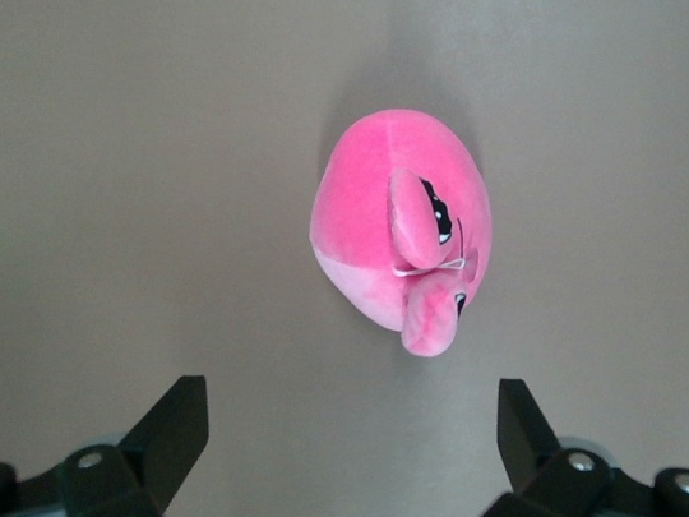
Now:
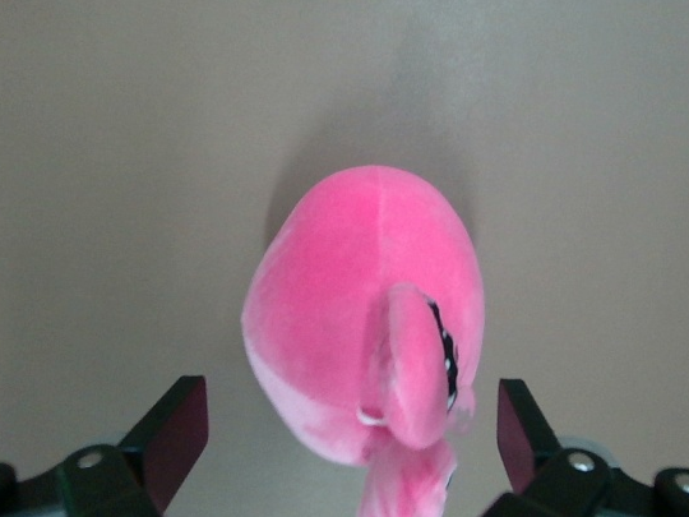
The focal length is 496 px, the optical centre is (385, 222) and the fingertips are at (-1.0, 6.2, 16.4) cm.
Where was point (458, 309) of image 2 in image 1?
[455, 191]
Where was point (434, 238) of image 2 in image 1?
[431, 146]
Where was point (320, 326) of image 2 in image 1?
[358, 218]
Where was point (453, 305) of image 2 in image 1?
[450, 189]
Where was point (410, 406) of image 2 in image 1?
[409, 232]
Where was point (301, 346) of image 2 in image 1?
[349, 234]
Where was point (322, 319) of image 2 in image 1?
[358, 213]
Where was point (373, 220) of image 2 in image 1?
[384, 142]
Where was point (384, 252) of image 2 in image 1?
[394, 160]
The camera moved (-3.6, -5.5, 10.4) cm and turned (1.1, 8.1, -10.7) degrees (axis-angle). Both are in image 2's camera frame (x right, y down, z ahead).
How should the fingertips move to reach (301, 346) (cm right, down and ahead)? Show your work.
Same point in image 1: (349, 234)
Lens distortion: small
Without the rotation = (349, 234) rotated by (-1.1, -8.1, 10.7) degrees = (275, 230)
Parallax in y = 230 - 346 = -116 px
Pixels from centre = 230 - 222 = 8 px
Depth = (focal length * move down - pixels from centre * move ahead) / parallax = (496 * (-5.5) - 8 * 10.4) / (-116) = (-2728 - 83.2) / (-116) = -2811.2 / (-116) = 24.2 cm
Right of the camera = (x - centre x) * depth / focal length = (301 - 385) * 24.2 / 496 = -4.1 cm
Down from the camera = (y - centre y) * depth / focal length = (346 - 222) * 24.2 / 496 = 6.0 cm
From the fingertips = (right, down, depth) - fingertips = (-4.1, 6.0, 24.2) - (-1.0, 6.2, 16.4) = (-3.1, -0.2, 7.8) cm
Would the fingertips close on that exact spot? no
